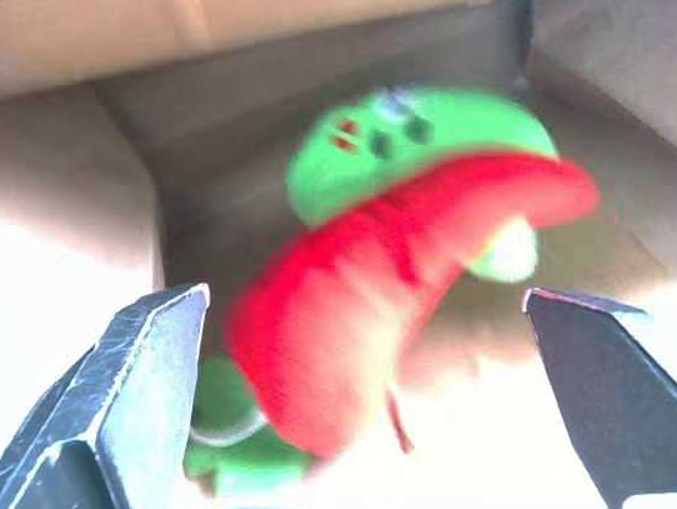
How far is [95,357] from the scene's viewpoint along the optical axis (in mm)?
70

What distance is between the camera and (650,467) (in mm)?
72

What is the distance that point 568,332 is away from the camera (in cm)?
9.3

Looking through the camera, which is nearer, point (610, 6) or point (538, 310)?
point (538, 310)

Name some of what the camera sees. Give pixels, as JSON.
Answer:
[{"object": "green plush toy", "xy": [416, 151]}]

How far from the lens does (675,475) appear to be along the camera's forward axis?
2.66 inches

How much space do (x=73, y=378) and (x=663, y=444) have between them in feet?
0.27

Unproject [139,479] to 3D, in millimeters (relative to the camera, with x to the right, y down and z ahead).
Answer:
(-28, 31, 69)

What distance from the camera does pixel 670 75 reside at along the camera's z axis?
0.23 metres

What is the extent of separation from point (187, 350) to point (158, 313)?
1.5 centimetres

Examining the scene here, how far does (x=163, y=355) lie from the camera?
7.9cm

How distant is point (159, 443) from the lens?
75mm

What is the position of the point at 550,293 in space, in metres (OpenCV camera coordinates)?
(0.043, 0.008, 0.102)

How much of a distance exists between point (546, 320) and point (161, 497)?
7.8 centimetres

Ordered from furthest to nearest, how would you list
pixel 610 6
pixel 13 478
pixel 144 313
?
pixel 610 6
pixel 144 313
pixel 13 478

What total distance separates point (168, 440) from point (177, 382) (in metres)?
0.01

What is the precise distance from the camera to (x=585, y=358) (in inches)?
3.43

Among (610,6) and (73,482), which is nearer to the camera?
(73,482)
